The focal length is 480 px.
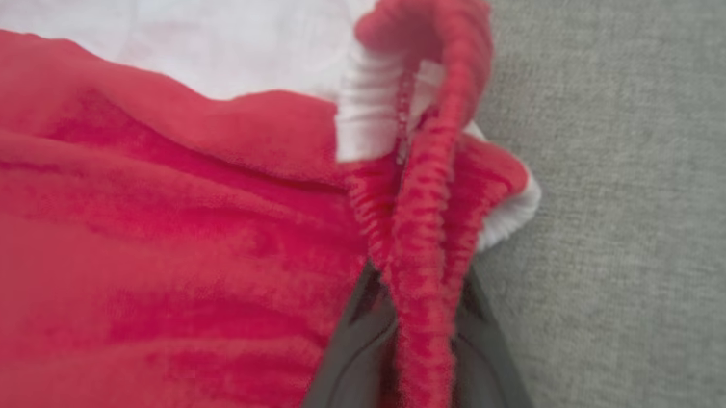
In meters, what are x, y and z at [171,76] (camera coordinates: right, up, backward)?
(-0.047, 0.031, -0.121)

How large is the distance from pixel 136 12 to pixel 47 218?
6.0cm

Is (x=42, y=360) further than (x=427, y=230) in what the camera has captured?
Yes

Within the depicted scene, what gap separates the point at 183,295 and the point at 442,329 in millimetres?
53

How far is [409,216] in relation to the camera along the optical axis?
3.00 inches

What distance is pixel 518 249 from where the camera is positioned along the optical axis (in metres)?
0.086

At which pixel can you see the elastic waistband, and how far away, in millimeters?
(421, 237), 75 millimeters

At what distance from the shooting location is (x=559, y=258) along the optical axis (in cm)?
8.3

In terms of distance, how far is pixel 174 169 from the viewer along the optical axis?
0.349 ft

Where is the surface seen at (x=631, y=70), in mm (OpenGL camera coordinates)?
(57, 28, -95)

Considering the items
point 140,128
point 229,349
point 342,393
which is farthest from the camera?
point 140,128

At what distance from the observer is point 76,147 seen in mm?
116

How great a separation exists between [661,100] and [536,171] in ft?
0.097

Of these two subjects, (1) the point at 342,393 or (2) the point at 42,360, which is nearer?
(1) the point at 342,393

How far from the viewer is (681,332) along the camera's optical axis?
7.2cm

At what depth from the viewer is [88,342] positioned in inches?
3.81

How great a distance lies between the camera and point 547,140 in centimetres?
9.4
